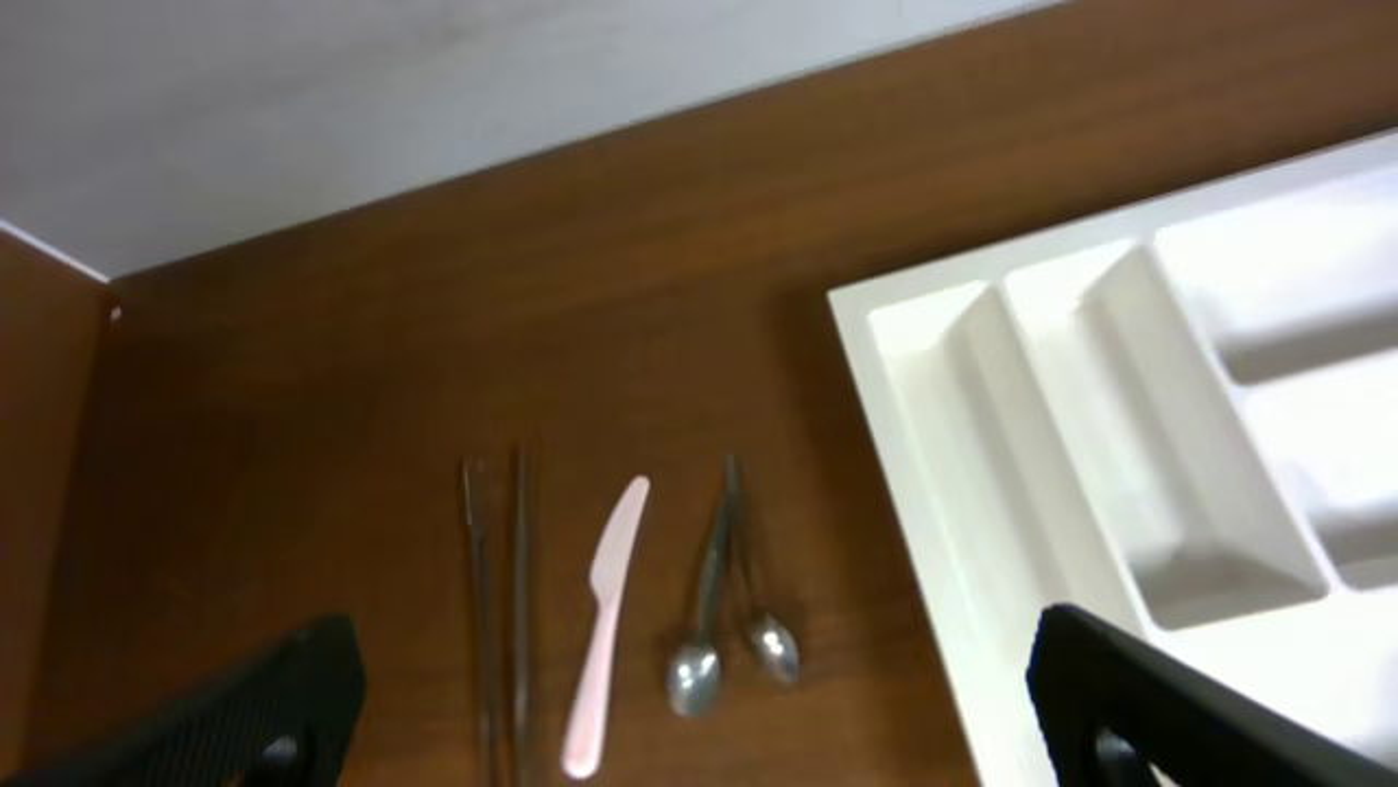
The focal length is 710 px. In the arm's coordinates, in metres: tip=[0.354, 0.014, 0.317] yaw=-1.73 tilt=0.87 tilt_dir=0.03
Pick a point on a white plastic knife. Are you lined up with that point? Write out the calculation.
White plastic knife: pixel (584, 735)
Where the gripper would land if it went straight down: (826, 681)
Gap right in the picture ≈ -0.139 m
Gap up in the picture ≈ -0.030 m
Picture right, in the arm's axes = (cos(yaw), sin(yaw)) = (cos(-1.73), sin(-1.73)) = (-0.159, -0.987)
Picture up, in the arm's axes = (-sin(yaw), cos(yaw)) = (0.987, -0.159)
Move = gap right * picture right + gap up * picture up = -0.139 * (-0.159, -0.987) + (-0.030) * (0.987, -0.159) = (-0.008, 0.142) m
New position = tip + move = (0.354, 0.014) + (-0.008, 0.142) = (0.346, 0.156) m
Length of the move = sqrt((-0.008)^2 + 0.142^2) = 0.142 m
Lined up (within 0.02 m)? 0.142 >= 0.02, so no
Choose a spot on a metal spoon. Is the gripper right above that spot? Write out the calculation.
Metal spoon: pixel (691, 676)
Where the gripper would land if it went straight down: (826, 681)
Gap right in the picture ≈ -0.075 m
Gap up in the picture ≈ 0.001 m
Picture right, in the arm's axes = (cos(yaw), sin(yaw)) = (cos(-1.73), sin(-1.73)) = (-0.159, -0.987)
Picture up, in the arm's axes = (-sin(yaw), cos(yaw)) = (0.987, -0.159)
Move = gap right * picture right + gap up * picture up = -0.075 * (-0.159, -0.987) + 0.001 * (0.987, -0.159) = (0.013, 0.074) m
New position = tip + move = (0.354, 0.014) + (0.013, 0.074) = (0.367, 0.088) m
Length of the move = sqrt(0.013^2 + 0.074^2) = 0.075 m
Lined up (within 0.02 m)? 0.075 >= 0.02, so no
